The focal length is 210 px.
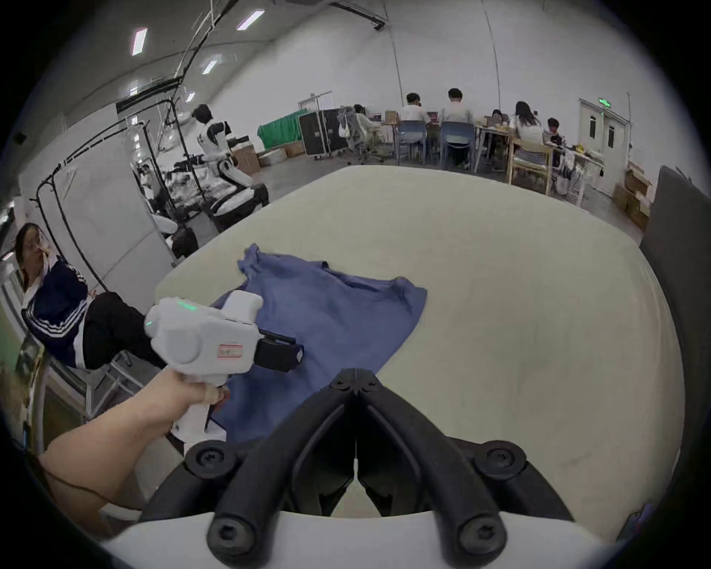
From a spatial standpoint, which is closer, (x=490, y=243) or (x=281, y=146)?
(x=490, y=243)

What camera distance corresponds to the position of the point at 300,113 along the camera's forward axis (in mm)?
5723

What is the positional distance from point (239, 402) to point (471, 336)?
414mm

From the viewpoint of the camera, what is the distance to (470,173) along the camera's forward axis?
2558 millimetres

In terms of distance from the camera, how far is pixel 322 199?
90.1 centimetres

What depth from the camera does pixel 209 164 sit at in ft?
5.36

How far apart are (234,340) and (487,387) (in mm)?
353

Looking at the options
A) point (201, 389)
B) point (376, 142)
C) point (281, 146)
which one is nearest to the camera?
point (201, 389)

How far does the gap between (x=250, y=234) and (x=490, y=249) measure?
0.83 m

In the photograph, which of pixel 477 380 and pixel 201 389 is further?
pixel 477 380

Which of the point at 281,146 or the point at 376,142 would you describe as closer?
the point at 376,142

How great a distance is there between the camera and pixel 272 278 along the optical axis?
51.8 centimetres

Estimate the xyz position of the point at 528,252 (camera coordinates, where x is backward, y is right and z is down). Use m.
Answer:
(-0.452, 0.479, -0.090)

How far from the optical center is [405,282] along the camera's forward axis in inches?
16.38

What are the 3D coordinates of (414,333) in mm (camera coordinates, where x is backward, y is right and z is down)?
(-351, 103, 84)

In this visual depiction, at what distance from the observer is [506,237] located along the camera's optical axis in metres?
0.51

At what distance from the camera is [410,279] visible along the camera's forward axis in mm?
449

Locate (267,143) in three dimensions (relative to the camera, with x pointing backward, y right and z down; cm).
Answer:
(-705.0, -370.3, -594.7)

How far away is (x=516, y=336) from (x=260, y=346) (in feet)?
1.38

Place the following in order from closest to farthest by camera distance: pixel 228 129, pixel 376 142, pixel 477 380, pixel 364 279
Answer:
pixel 477 380
pixel 364 279
pixel 228 129
pixel 376 142

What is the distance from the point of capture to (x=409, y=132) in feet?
8.46

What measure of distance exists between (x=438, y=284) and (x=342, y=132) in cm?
371.3

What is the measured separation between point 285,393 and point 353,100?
7.25 meters
